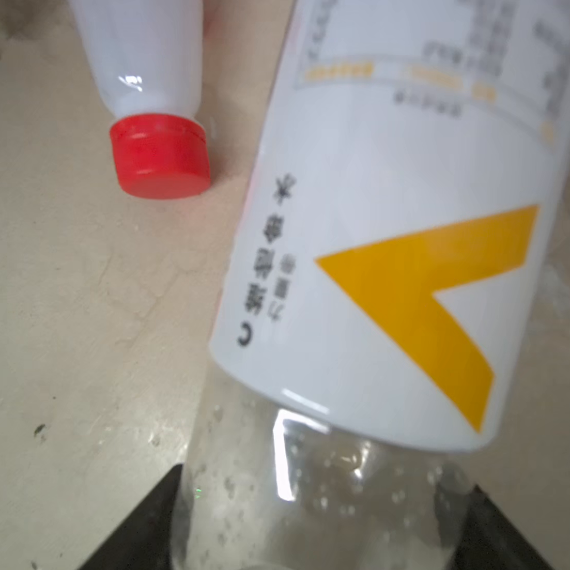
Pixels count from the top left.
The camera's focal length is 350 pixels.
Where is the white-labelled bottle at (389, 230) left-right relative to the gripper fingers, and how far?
Around 1.1 cm right.
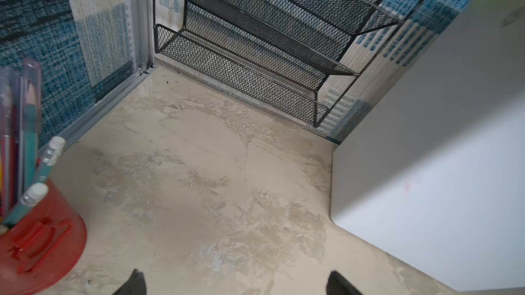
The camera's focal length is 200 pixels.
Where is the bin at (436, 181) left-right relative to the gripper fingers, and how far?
Around 23.0 cm right.
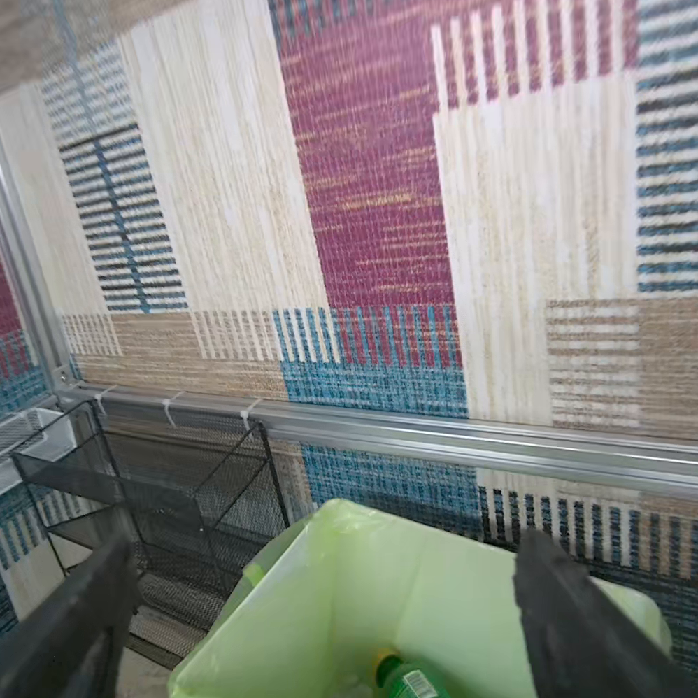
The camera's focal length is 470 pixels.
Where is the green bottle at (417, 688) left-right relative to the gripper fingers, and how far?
Around 8.1 cm right.
